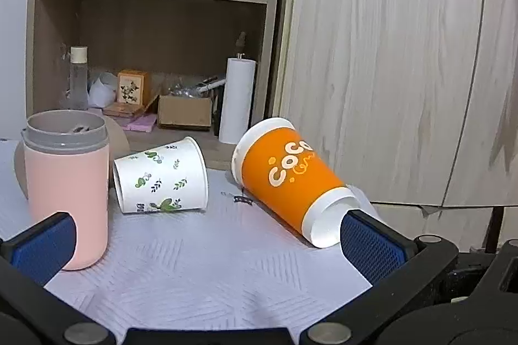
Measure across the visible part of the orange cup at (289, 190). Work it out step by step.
Physical size ≈ 6.9 cm
Opposite edges: (272, 211), (317, 156)
Size in pixels = sqrt((317 - 272)^2 + (211 - 156)^2) = 71 px
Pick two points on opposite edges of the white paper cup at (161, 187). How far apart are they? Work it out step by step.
Physical size ≈ 6.1 cm
Opposite edges: (158, 147), (163, 211)
Size in pixels = sqrt((163 - 158)^2 + (211 - 147)^2) = 64 px
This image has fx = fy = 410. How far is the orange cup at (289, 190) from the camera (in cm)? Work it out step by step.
Depth = focal length * physical size / size in pixels = 410 * 6.9 / 71 = 39.8 cm
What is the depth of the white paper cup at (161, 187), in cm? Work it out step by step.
Depth = focal length * physical size / size in pixels = 410 * 6.1 / 64 = 39.1 cm
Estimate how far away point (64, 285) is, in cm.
27.1
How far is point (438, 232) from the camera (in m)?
0.77
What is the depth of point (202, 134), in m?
0.90
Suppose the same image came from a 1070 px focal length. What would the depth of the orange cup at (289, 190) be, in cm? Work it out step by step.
Depth = focal length * physical size / size in pixels = 1070 * 6.9 / 71 = 104.0 cm
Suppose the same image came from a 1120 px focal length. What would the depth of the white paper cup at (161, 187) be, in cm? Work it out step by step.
Depth = focal length * physical size / size in pixels = 1120 * 6.1 / 64 = 106.8 cm
